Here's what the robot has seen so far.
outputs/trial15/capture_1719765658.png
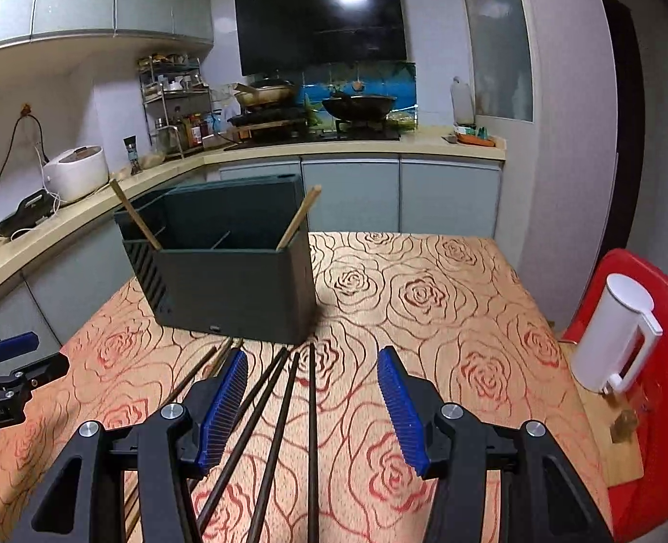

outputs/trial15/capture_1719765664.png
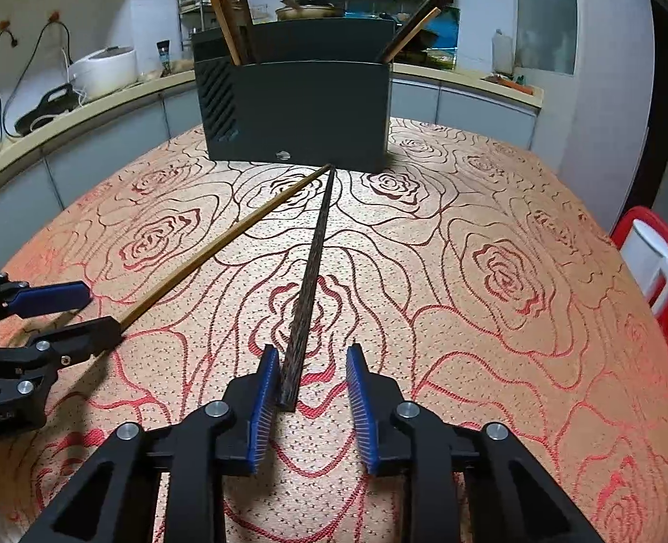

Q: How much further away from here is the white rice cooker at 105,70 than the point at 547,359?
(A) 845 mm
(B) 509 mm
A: (B) 509 mm
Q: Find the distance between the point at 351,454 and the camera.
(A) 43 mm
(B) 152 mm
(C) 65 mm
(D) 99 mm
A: (D) 99 mm
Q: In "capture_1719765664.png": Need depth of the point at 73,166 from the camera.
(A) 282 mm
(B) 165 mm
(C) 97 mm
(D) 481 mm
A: (D) 481 mm
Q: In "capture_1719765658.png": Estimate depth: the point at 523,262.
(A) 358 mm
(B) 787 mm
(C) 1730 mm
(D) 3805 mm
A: (B) 787 mm
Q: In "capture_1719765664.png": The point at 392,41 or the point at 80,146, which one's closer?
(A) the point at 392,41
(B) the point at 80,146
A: (A) the point at 392,41
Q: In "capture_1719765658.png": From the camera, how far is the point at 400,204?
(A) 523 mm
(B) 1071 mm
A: (B) 1071 mm
